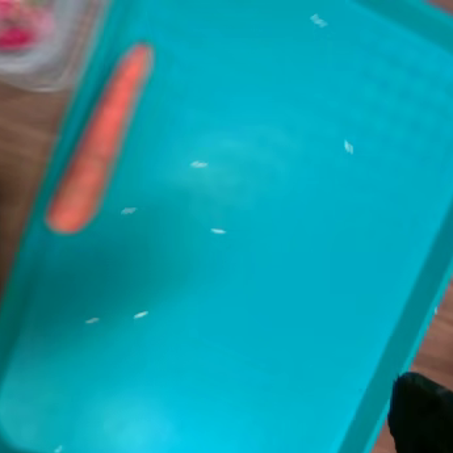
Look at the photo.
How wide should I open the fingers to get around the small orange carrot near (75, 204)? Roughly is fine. 2 centimeters
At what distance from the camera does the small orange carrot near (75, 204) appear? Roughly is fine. 26 centimeters
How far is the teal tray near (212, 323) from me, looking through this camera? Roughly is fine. 31 centimeters
